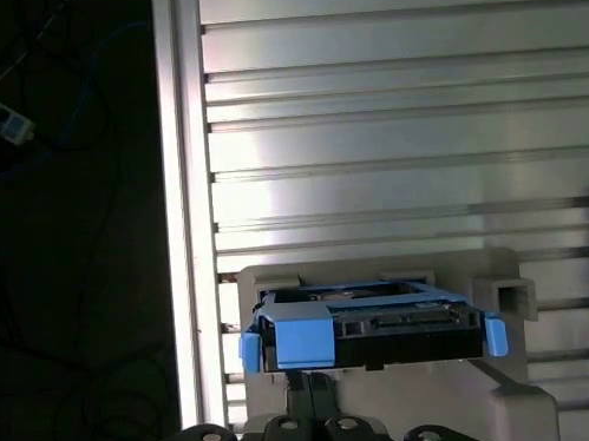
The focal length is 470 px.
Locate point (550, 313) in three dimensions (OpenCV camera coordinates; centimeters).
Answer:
(20.1, 7.3, 37.2)

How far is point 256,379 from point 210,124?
0.203 metres

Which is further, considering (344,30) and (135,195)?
(135,195)

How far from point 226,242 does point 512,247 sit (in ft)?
0.742

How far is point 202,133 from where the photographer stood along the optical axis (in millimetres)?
367

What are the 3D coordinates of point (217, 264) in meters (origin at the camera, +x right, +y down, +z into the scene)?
(-0.061, 0.035, 0.368)

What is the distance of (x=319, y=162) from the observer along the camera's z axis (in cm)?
37.0

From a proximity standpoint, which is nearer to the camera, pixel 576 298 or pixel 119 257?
pixel 576 298

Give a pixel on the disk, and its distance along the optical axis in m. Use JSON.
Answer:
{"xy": [373, 321], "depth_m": 0.215}

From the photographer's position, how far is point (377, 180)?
0.371 metres

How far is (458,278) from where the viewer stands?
0.367 m

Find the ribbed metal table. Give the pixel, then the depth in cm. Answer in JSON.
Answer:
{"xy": [373, 103], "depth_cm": 37.2}

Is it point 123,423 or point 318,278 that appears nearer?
point 318,278

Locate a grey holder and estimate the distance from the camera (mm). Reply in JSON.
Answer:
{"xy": [515, 392], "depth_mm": 230}

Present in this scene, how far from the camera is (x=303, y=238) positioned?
1.212 feet

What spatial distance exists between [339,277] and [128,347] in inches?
38.97

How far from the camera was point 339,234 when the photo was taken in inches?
14.57

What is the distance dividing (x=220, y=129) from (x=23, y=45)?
1.114 meters

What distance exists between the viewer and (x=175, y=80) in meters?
0.367

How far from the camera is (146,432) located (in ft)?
3.921
